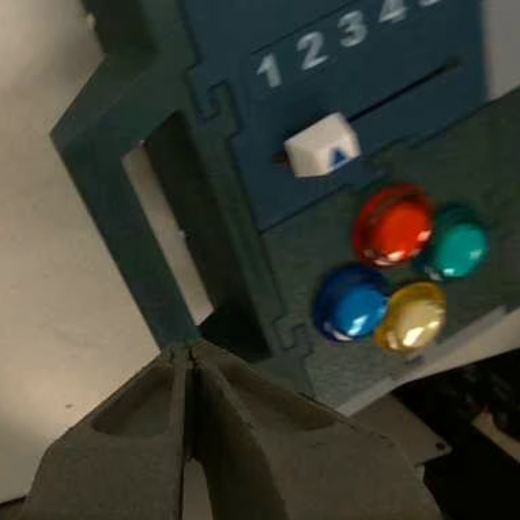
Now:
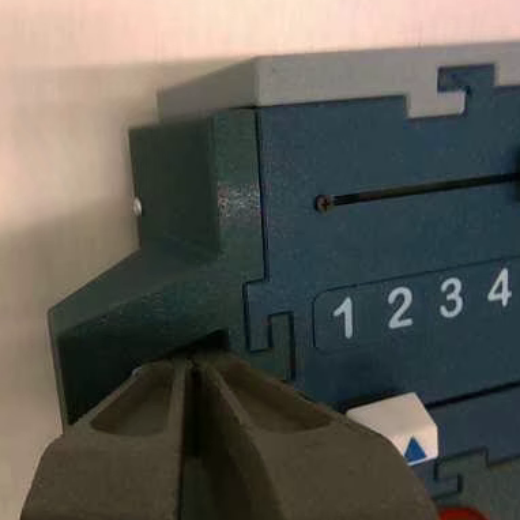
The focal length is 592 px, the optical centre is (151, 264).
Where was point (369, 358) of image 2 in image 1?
moved
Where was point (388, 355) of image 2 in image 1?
moved
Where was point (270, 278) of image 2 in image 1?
moved
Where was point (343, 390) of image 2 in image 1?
moved
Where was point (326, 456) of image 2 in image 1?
on the gripper
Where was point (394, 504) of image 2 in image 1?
on the gripper
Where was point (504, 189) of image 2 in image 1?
out of view
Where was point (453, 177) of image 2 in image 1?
out of view
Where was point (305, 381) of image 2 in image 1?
moved
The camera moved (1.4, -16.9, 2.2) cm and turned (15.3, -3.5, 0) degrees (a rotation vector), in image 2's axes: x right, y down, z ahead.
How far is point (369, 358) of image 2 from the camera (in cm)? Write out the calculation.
Same point in image 1: it moved, so can't triangulate
Estimated depth ≈ 13.4 cm
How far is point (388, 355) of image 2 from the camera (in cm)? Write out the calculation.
Same point in image 1: it moved, so can't triangulate
Estimated depth ≈ 13.6 cm
